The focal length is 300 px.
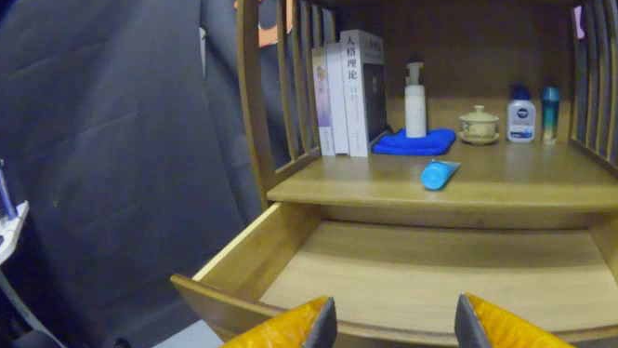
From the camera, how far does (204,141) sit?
123.3 centimetres

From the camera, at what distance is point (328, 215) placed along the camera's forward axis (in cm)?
53.7

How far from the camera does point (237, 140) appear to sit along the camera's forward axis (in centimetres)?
125.0

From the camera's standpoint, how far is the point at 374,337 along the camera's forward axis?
0.17 meters

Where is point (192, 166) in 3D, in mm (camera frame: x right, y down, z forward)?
(-500, -40, 1197)

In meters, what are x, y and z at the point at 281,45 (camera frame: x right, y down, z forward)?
(-0.060, -0.235, 0.445)

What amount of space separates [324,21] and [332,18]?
0.066ft

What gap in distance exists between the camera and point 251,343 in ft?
0.32

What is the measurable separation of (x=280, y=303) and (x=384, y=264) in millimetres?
159

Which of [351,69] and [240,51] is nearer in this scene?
[240,51]

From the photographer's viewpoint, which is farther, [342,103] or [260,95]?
[342,103]

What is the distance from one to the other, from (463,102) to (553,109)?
0.657 ft

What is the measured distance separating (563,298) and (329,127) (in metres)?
0.50

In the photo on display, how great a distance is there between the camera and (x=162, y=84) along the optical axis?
102.6 centimetres

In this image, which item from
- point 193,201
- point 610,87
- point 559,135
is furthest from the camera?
point 193,201

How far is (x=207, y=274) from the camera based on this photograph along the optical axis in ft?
0.97

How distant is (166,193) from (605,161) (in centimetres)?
133.0

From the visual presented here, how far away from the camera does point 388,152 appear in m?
0.54

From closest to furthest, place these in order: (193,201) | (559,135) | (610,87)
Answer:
(610,87)
(559,135)
(193,201)

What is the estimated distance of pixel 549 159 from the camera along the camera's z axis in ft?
1.24

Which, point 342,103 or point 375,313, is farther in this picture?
point 342,103

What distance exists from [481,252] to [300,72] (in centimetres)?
45.3

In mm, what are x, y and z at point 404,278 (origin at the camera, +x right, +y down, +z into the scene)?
(118, 159, 356)
